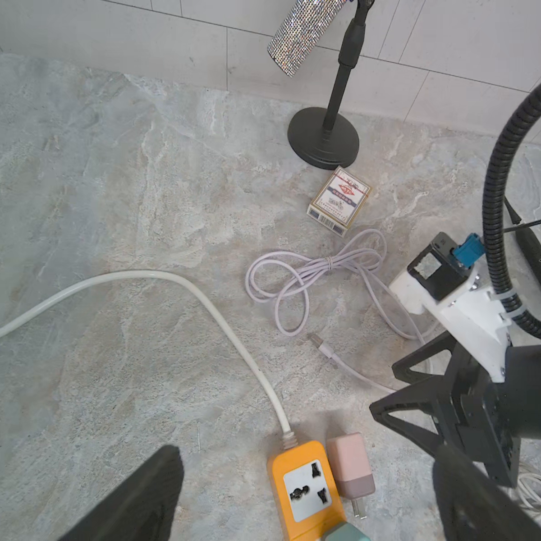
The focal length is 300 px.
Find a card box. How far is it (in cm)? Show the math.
Pixel: (340, 199)
Edges: (321, 189), (358, 213)
Span in pixels = √((358 - 321)² + (213 - 189)²) = 44 px
True span ≈ 5.8 cm
Distance = focal length · true span / span in pixels = 300 · 5.8 / 44 = 39.5 cm
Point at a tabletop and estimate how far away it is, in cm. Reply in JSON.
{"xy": [76, 187], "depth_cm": 33.8}
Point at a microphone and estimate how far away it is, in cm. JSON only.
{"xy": [304, 35], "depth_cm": 31.7}
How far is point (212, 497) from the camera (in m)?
0.253
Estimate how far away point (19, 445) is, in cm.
23.7
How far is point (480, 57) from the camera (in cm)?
48.7
